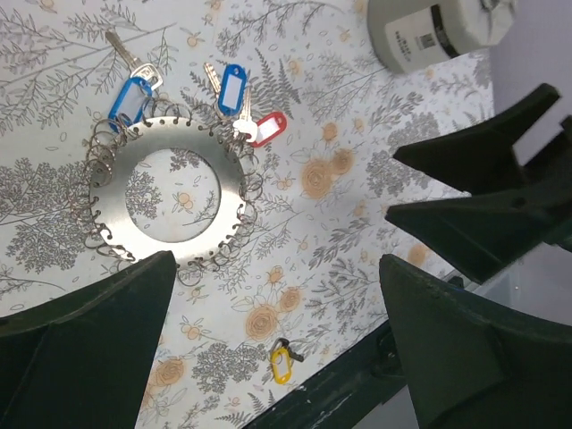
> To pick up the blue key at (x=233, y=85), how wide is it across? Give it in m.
0.02 m.
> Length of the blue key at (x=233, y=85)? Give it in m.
0.05 m.
